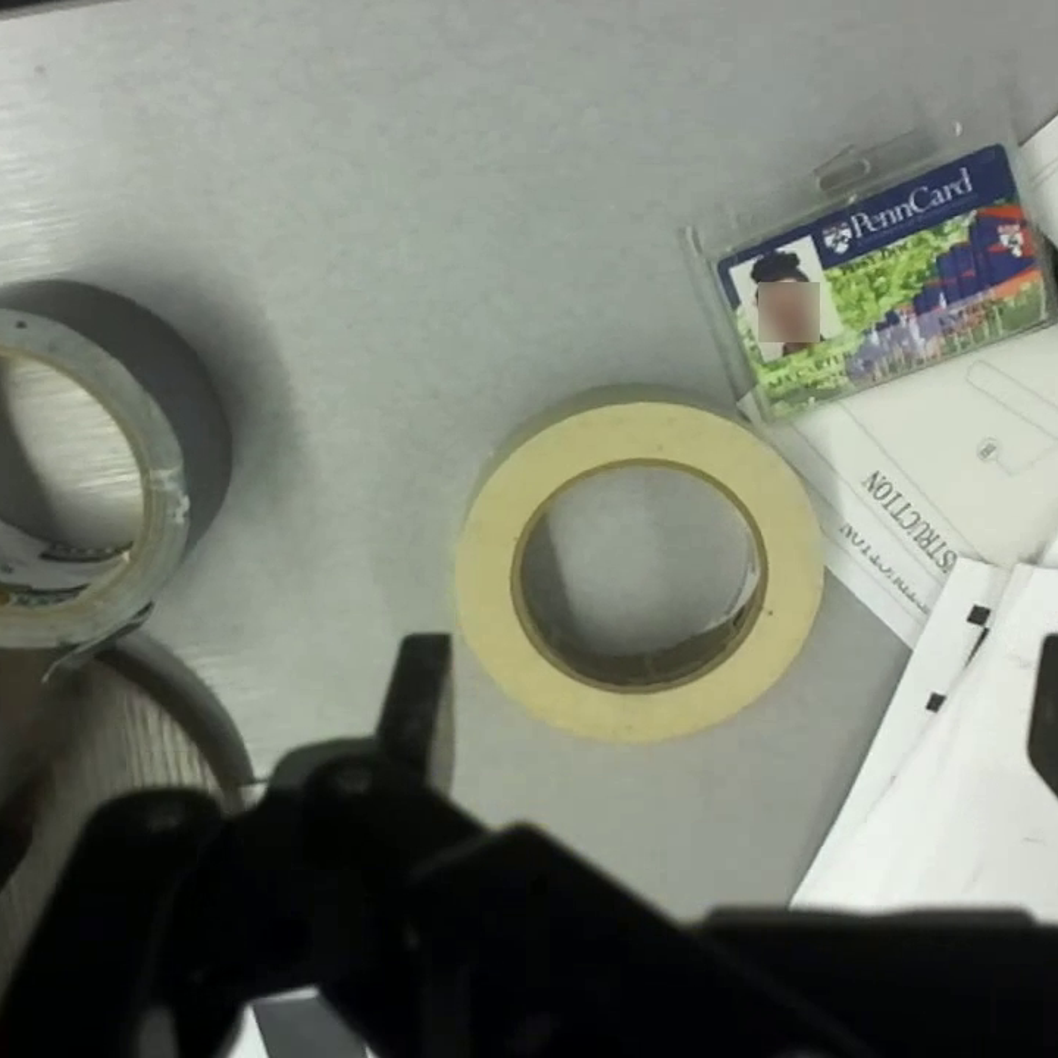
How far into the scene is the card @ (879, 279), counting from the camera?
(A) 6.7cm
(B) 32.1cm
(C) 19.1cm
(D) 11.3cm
B

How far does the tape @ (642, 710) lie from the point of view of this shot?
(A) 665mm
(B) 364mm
B

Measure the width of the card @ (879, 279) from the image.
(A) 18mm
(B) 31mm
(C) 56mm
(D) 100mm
C

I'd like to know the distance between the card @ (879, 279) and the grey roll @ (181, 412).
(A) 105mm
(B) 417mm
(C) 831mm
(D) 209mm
D

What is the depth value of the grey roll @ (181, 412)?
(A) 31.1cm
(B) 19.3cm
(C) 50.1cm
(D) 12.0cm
A

